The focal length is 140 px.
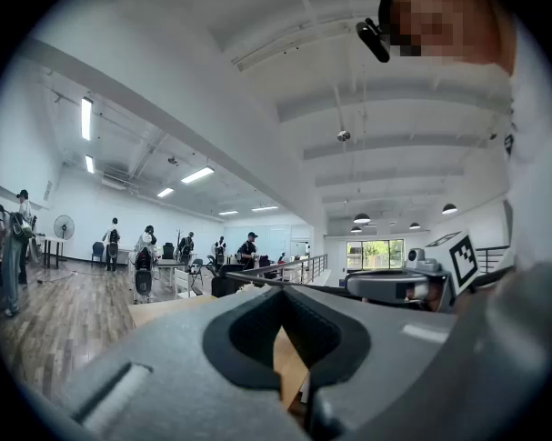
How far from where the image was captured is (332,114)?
2.24 m

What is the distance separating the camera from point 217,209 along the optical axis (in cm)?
720.8

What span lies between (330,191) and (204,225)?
246.29 inches

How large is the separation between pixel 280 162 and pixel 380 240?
590.2 centimetres

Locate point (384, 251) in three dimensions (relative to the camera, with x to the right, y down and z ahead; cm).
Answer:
(493.0, 141.6, 516.7)

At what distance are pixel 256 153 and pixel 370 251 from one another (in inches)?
246.43

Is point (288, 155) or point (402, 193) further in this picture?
point (402, 193)

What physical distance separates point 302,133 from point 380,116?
179.7 cm

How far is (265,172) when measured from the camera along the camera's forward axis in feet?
6.31

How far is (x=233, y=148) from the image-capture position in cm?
133.5

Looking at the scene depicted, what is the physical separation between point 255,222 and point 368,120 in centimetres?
576.7

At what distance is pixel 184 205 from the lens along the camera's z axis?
222.12 inches

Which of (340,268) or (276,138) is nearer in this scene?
(276,138)

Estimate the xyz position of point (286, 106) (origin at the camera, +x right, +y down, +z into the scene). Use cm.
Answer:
(18.7, -212.9, 212.9)

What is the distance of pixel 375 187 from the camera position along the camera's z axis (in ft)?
15.10

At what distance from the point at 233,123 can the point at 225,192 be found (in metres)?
5.05

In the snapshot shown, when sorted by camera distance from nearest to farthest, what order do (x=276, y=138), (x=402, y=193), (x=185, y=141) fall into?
(x=185, y=141)
(x=276, y=138)
(x=402, y=193)

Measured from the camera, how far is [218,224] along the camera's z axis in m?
7.10

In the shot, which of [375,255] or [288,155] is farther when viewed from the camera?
[375,255]

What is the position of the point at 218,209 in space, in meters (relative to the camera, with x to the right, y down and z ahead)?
(-3.155, -0.603, 7.253)

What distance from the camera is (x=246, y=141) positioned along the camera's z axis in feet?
5.03

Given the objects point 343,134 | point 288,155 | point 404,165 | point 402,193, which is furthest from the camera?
point 402,193

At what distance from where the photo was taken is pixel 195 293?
1556mm
